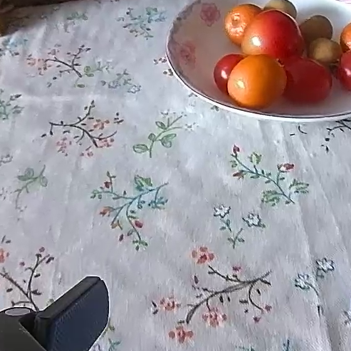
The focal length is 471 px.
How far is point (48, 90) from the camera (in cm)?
34.1
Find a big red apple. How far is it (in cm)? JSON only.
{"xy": [272, 36], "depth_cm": 28.8}
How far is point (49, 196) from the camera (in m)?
0.274
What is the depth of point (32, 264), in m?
0.245
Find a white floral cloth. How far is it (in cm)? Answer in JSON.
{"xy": [172, 196], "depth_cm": 27.0}
